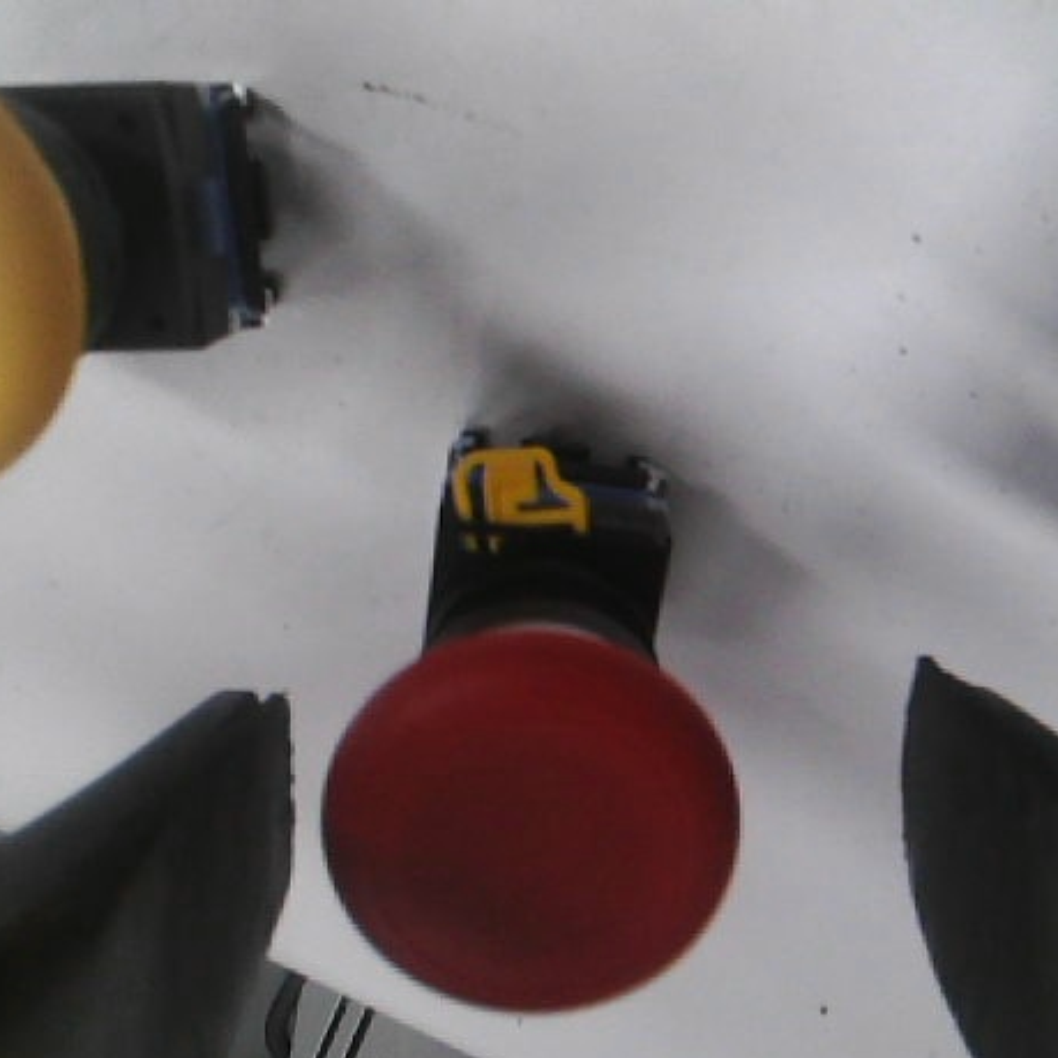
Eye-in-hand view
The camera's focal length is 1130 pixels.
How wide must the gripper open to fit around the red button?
1.4 inches
